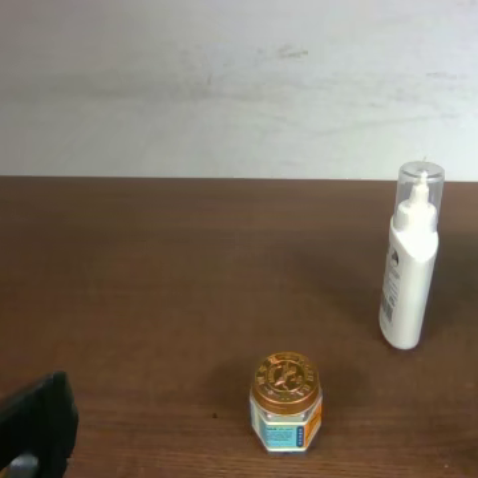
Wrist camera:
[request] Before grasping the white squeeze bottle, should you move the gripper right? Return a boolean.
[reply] True
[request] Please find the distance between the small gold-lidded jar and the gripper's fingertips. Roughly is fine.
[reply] 165 mm.
